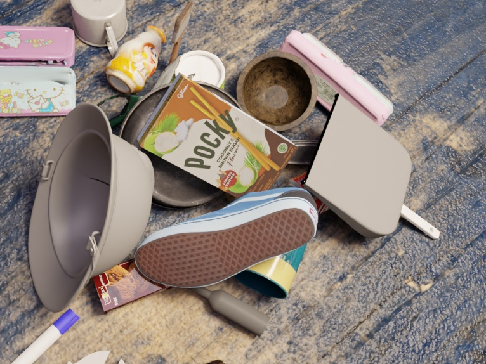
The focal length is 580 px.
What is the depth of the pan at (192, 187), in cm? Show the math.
Opposite edges: (125, 140), (310, 141)
True span: about 26.3 cm
Span in pixels = sqrt((310 - 125)^2 + (141 - 140)^2) = 185 px
Depth = focal length * true span / span in pixels = 580 * 26.3 / 185 = 82.5 cm
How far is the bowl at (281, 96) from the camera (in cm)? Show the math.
Opposite edges: (236, 91), (317, 91)
True span: about 12.4 cm
Span in pixels = 317 - 236 = 81 px
Depth = focal length * true span / span in pixels = 580 * 12.4 / 81 = 88.8 cm
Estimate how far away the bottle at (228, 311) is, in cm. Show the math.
Opposite edges: (194, 288), (266, 329)
True span: about 11.1 cm
Span in pixels = sqrt((266 - 194)^2 + (329 - 288)^2) = 83 px
Depth = focal length * true span / span in pixels = 580 * 11.1 / 83 = 77.6 cm
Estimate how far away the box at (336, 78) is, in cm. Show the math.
Opposite edges: (284, 40), (383, 124)
True span: about 20.6 cm
Span in pixels = sqrt((383 - 284)^2 + (124 - 40)^2) = 130 px
Depth = focal length * true span / span in pixels = 580 * 20.6 / 130 = 91.9 cm
